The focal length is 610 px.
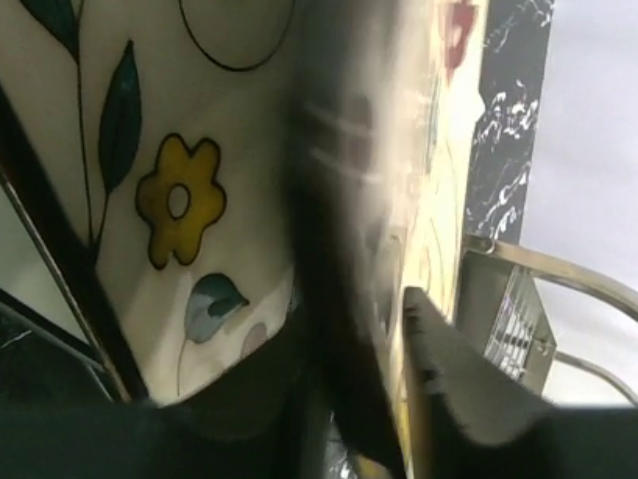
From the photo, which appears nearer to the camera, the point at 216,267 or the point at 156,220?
the point at 156,220

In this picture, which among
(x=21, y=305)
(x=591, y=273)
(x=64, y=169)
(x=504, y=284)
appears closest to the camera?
(x=64, y=169)

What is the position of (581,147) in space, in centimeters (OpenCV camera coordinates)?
(27.4, -9.6, 61.0)

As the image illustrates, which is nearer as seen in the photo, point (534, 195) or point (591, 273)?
point (591, 273)

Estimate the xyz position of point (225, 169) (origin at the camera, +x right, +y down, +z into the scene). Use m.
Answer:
(-0.025, -0.019, 0.164)

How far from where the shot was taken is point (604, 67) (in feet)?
1.831

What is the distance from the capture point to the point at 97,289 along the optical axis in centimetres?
13.0

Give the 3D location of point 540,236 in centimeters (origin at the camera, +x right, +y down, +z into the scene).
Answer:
(25.9, -0.4, 68.9)

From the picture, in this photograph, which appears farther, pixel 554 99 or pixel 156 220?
pixel 554 99

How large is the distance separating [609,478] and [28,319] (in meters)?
0.168

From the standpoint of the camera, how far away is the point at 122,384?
0.475ft

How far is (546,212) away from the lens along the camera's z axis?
26.35 inches

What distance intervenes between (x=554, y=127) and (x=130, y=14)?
0.573 meters

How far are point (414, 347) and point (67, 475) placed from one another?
0.073 metres

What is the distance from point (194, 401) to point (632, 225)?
2.105ft

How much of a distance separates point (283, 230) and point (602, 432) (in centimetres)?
16.8

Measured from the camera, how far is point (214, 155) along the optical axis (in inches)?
6.27

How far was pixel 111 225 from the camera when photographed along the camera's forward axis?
0.131 m

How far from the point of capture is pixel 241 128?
0.166 m

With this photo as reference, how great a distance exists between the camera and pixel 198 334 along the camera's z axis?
0.551 feet

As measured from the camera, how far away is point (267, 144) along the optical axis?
17.9 centimetres

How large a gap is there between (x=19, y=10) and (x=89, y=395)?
12.8cm

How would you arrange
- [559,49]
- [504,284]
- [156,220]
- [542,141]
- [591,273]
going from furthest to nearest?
[542,141] > [559,49] > [504,284] > [591,273] > [156,220]
